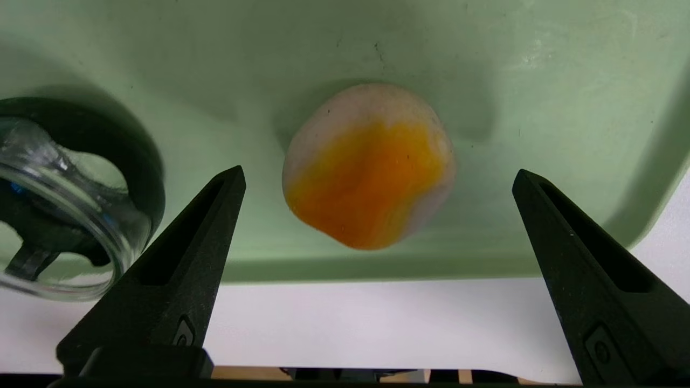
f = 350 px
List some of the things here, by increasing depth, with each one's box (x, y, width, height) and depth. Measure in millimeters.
orange and white dough ball: [282, 84, 174, 166]; 106 mm
clear glass jar: [0, 117, 151, 183]; 109 mm
green tray: [0, 0, 690, 282]; 126 mm

